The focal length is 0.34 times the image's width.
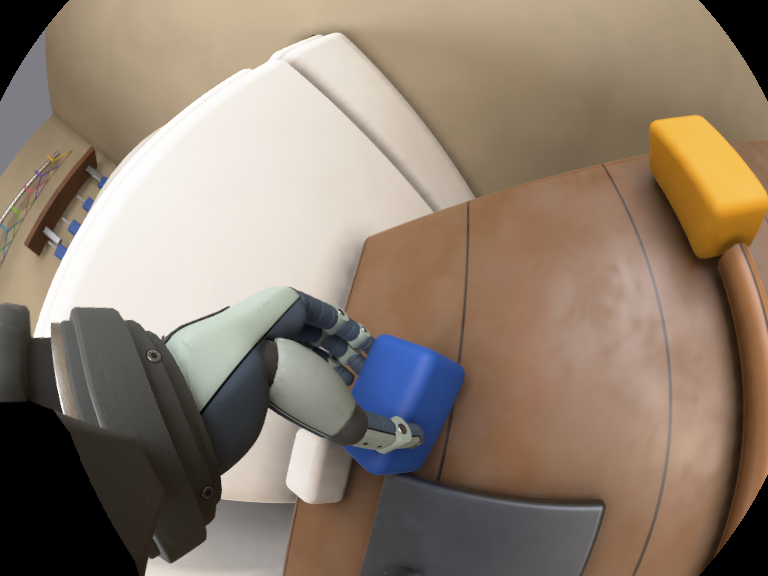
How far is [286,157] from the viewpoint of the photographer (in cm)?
27.3

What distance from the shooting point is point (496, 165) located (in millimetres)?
677

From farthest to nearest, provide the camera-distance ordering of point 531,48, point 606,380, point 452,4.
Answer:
point 531,48 → point 452,4 → point 606,380

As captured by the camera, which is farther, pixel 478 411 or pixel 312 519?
pixel 312 519

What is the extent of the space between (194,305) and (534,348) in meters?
0.261

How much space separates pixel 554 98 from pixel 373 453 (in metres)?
0.783

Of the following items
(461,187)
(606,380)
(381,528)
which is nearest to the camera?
(606,380)

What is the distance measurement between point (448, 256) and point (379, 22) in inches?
23.95

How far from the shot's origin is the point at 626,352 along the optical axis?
9.5 centimetres

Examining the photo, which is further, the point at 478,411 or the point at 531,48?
the point at 531,48

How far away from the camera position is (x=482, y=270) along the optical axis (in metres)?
0.190

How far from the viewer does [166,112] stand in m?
0.589

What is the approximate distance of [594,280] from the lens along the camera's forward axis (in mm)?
126

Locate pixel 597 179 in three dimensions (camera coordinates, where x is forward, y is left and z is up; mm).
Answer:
(147, -176, 89)

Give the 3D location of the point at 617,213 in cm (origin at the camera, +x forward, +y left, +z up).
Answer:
(12.7, -17.0, 5.4)

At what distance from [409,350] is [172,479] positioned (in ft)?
0.408

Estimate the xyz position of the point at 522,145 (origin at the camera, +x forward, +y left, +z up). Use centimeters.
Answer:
(58.7, -39.8, 41.0)

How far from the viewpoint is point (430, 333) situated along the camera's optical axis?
195 mm

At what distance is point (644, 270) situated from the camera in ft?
0.334

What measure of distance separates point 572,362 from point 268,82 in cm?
44.9

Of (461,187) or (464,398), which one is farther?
(461,187)

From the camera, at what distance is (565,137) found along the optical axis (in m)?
0.509

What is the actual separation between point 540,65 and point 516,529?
0.774 metres
